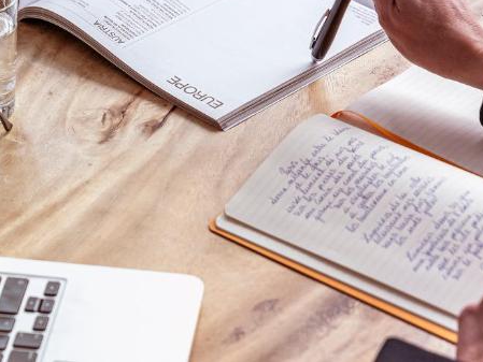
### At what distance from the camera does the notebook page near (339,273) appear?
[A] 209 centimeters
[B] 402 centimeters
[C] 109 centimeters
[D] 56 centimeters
C

